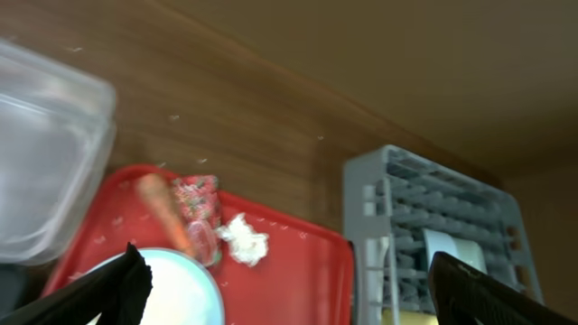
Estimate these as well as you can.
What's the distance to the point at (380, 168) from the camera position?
51.2 centimeters.

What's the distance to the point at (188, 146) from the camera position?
43.9 centimeters.

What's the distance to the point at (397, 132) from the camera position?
72.8 centimeters.

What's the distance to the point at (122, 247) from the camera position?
35.2 centimeters.

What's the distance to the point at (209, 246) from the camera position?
38.9 centimeters.

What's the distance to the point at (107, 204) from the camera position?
35.9 centimeters.

